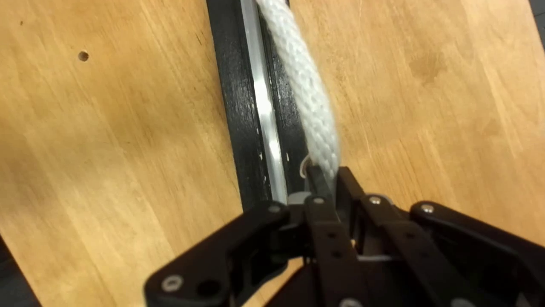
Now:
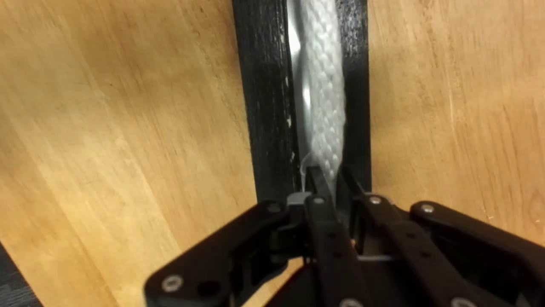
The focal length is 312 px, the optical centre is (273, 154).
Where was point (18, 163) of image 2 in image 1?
[49, 207]
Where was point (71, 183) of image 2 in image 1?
[92, 220]
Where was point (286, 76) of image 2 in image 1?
[256, 128]
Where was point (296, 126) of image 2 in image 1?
[266, 158]
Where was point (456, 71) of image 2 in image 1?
[366, 119]
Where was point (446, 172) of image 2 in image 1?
[371, 187]
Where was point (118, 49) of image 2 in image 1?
[135, 117]
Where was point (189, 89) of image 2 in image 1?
[187, 142]
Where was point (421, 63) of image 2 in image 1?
[343, 115]
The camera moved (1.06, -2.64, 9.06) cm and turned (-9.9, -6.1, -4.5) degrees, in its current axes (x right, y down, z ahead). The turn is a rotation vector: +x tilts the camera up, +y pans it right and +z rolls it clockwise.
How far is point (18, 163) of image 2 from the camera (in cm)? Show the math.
Match in image 1: (49, 207)
Lens distortion: small
Without the rotation = (49, 207) rotated by (9.9, 6.1, 4.5) degrees = (97, 136)
Shift in x = 97 - 18 = 79 px
Pixels from centre = 97 - 273 = -176 px
Depth = (focal length * move right - pixels from centre * move ahead) / shift = (312 * 1.06 - (-176) * 9.06) / 79 = (330.72 - (-1594.56)) / 79 = 1925.28 / 79 = 24.4 cm
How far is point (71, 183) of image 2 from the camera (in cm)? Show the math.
Match in image 1: (92, 220)
Lens distortion: small
Without the rotation = (92, 220) rotated by (9.9, 6.1, 4.5) degrees = (134, 151)
Shift in x = 134 - 71 = 63 px
Pixels from centre = 134 - 273 = -139 px
Depth = (focal length * move right - pixels from centre * move ahead) / shift = (312 * 1.06 - (-139) * 9.06) / 63 = (330.72 - (-1259.34)) / 63 = 1590.06 / 63 = 25.2 cm
